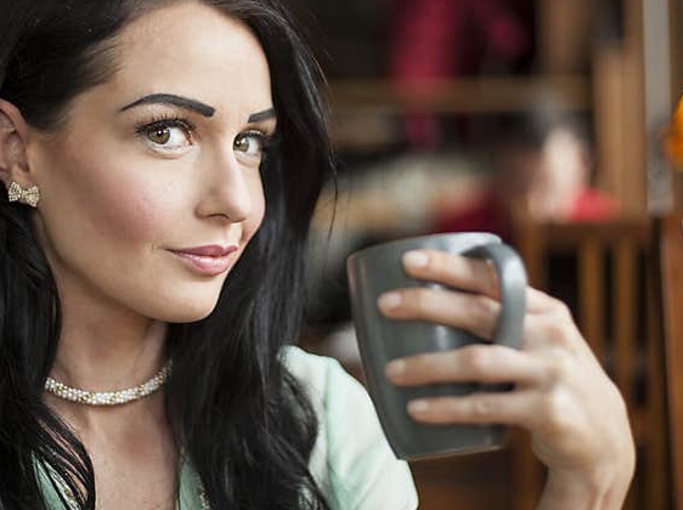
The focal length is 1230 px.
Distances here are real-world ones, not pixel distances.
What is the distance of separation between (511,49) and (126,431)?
14.4ft

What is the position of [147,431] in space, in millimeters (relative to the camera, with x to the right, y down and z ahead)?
(-137, 125, 865)

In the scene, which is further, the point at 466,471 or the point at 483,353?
the point at 466,471

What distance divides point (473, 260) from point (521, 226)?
1624mm

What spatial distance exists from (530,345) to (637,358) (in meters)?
1.74

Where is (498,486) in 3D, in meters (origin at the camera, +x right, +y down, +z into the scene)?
(0.21, 0.31, 1.67)

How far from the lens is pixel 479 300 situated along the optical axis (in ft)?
1.90

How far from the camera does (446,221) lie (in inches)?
158

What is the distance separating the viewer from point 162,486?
2.79 feet

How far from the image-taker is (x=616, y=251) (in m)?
2.14

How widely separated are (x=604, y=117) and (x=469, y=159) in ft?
2.53

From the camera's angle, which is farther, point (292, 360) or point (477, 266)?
point (292, 360)

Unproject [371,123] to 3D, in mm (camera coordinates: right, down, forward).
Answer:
(112, -497, 4616)

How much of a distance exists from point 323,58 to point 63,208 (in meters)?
0.24

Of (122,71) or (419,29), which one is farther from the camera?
(419,29)

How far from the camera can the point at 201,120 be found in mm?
741

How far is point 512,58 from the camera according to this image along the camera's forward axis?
5136 mm

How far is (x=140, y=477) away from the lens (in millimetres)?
844

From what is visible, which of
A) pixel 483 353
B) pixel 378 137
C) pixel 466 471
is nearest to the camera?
pixel 483 353

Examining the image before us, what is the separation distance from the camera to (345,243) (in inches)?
193

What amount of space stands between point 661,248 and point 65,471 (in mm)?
546

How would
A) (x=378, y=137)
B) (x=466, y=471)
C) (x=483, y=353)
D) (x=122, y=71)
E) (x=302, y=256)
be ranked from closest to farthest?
(x=483, y=353), (x=122, y=71), (x=302, y=256), (x=466, y=471), (x=378, y=137)

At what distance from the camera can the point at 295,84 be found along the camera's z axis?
85cm
